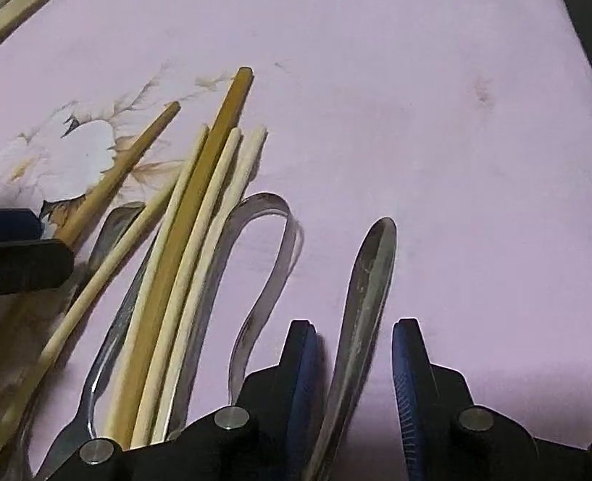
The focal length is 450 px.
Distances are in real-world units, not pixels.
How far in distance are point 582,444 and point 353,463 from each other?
0.065m

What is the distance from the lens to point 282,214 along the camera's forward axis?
0.161 m

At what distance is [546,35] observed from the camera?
21.8 centimetres

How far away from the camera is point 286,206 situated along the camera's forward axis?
0.534ft

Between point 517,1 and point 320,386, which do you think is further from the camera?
point 517,1

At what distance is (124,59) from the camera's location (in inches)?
9.82

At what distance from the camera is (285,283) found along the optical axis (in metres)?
0.144

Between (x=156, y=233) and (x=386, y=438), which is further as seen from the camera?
(x=156, y=233)

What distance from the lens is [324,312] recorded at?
0.446ft

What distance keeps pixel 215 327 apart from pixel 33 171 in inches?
5.56

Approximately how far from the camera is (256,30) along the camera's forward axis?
0.243 meters

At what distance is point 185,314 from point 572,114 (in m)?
0.186

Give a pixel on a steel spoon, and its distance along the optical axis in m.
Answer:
[362,300], 0.135 m

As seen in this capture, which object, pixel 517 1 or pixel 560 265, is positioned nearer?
pixel 560 265

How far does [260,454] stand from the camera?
0.243 feet

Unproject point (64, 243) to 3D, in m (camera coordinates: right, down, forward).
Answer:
(-0.091, 0.002, 0.158)

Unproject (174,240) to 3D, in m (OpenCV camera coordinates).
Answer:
(-0.044, 0.000, 0.160)

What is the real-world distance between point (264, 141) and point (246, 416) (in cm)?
13.1
